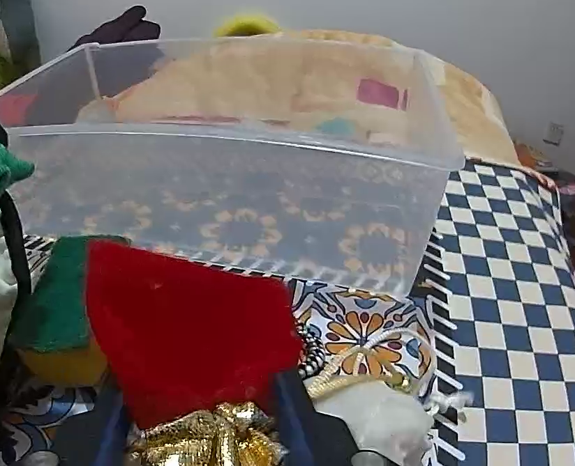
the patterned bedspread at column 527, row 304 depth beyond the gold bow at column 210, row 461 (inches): 4
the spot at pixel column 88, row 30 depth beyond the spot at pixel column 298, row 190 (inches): 52
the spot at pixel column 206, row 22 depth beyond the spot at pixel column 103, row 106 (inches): 45
